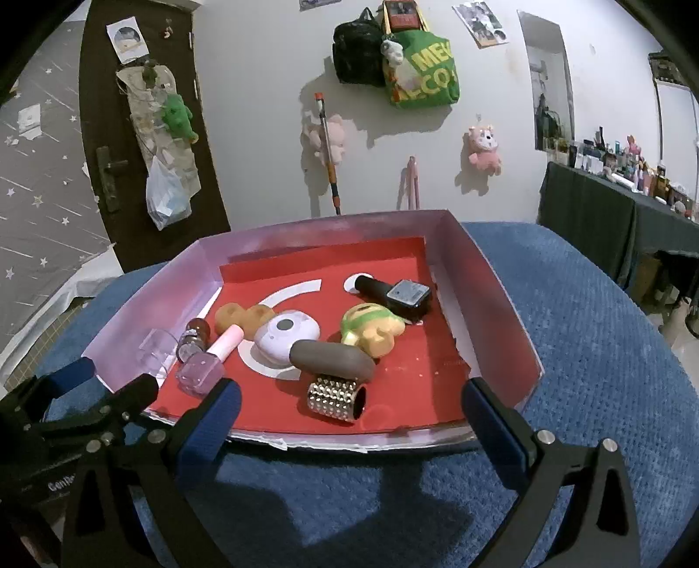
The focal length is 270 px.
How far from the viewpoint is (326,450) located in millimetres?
115

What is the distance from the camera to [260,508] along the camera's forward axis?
115mm

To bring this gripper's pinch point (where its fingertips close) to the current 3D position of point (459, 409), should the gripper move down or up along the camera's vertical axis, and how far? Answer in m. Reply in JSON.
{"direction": "down", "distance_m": 0.030}

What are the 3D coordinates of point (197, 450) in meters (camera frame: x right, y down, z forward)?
(-0.049, 0.047, 0.067)

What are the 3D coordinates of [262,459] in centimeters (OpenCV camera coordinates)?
(-5.5, 9.8, 14.2)

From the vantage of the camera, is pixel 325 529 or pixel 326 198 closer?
pixel 325 529

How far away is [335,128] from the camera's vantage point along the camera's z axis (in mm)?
1031

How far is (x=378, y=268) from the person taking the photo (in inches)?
11.54

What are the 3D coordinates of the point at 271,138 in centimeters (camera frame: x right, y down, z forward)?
(-40.2, -84.3, 113.9)

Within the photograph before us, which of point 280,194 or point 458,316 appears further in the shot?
point 280,194

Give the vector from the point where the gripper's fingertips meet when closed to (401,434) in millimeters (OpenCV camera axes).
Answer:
(29, 42, 15)

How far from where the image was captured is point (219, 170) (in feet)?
4.10

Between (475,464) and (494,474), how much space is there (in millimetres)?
14

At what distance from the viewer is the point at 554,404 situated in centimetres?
13.5

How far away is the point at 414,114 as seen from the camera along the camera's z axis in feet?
3.30

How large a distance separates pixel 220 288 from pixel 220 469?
24.9 centimetres

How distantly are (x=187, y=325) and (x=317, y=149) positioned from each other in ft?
3.71

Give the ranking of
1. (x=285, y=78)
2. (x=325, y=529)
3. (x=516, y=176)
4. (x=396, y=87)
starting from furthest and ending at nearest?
(x=516, y=176) > (x=285, y=78) > (x=396, y=87) > (x=325, y=529)

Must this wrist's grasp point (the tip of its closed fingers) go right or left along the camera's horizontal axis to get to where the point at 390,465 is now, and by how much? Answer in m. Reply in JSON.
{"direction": "right", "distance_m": 0.022}

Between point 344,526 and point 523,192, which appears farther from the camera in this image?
point 523,192

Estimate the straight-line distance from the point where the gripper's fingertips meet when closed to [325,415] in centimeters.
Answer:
5.3

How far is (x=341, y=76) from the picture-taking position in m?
0.87

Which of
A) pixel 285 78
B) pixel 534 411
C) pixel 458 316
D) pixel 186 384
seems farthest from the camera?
pixel 285 78

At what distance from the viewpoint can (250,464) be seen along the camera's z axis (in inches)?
5.47

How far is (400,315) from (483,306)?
7.4 cm

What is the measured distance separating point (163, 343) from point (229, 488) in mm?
189

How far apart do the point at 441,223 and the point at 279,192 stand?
1.27 meters
